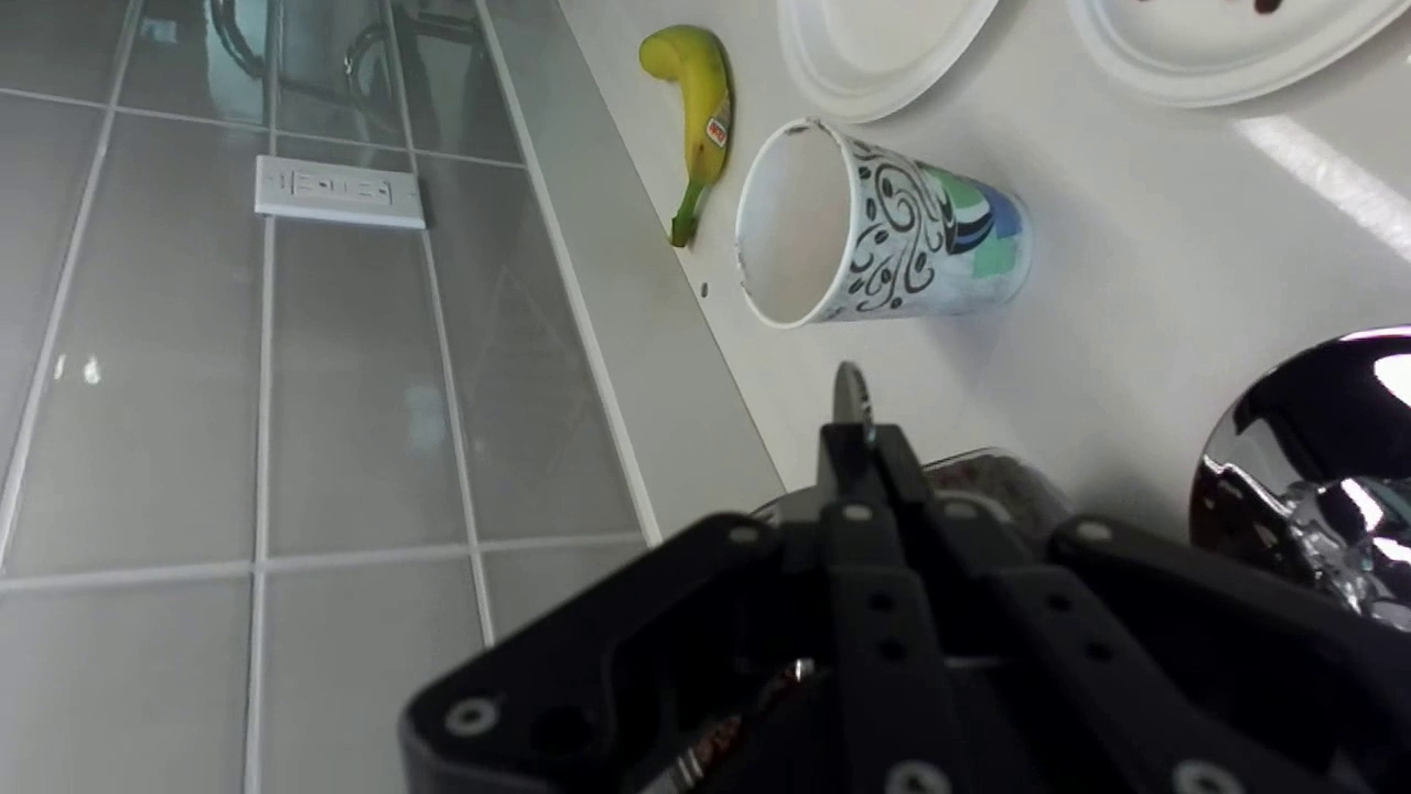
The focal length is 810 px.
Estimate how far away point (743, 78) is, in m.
0.599
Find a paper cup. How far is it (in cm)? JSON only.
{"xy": [879, 238], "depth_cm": 31.2}
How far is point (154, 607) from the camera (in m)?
0.369
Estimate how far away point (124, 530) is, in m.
0.387
